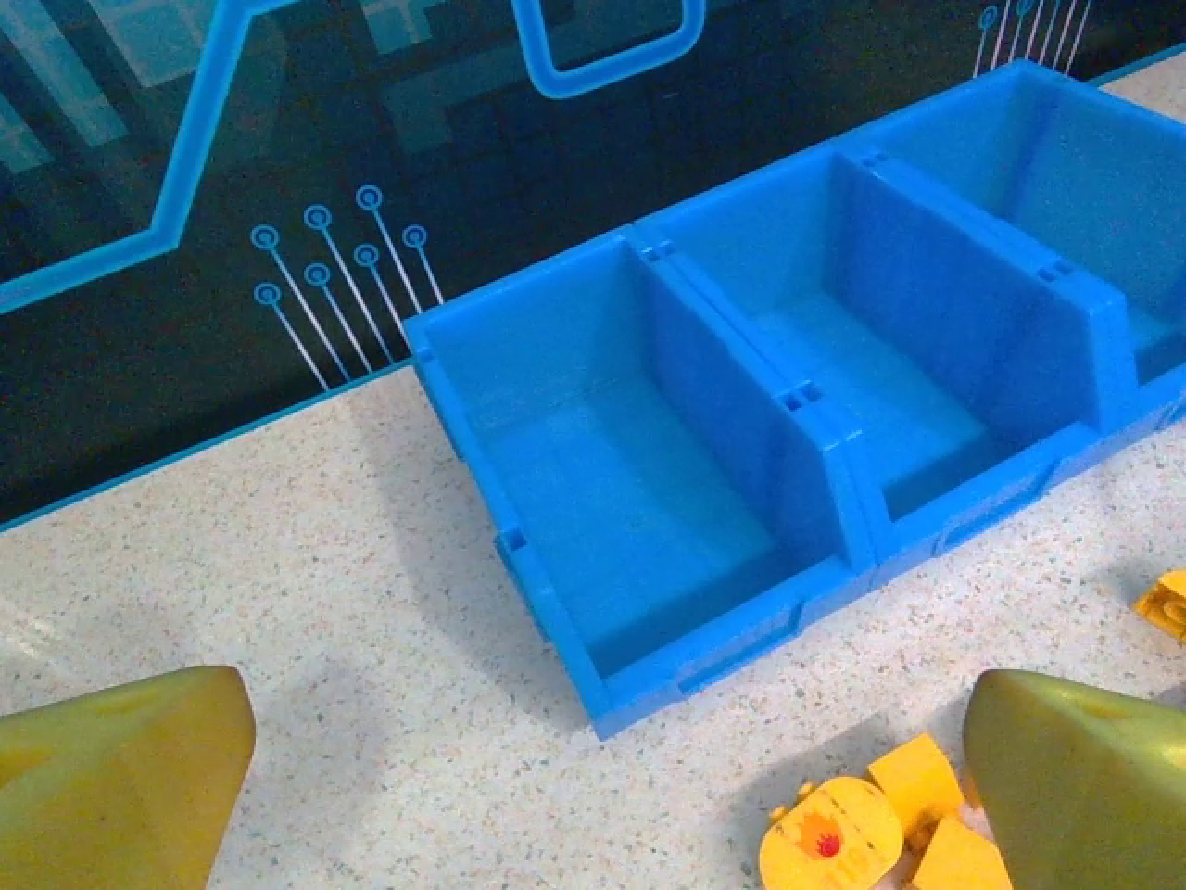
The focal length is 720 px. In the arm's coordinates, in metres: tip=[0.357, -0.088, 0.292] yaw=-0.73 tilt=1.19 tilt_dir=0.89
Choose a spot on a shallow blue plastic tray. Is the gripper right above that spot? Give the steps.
Shallow blue plastic tray: at (705, 649)
Going straight down, the gripper lands: below the image
Gap right in the image ≈ 0.016 m
Gap up in the image ≈ 0.108 m
Image right, in the arm's axes = (cos(yaw), sin(yaw)) = (cos(-0.73), sin(-0.73)) = (0.745, -0.667)
Image up, in the arm's axes = (-sin(yaw), cos(yaw)) = (0.667, 0.745)
Move = gap right × image right + gap up × image up = 0.016 × (0.745, -0.667) + 0.108 × (0.667, 0.745) = (0.084, 0.070) m
Goal = tip + move = (0.357, -0.088) + (0.084, 0.070) = (0.441, -0.018) m
Length of the move = √(0.084² + 0.070²) = 0.109 m
Lined up (within 0.02 m)? 0.109 ≥ 0.02, so no
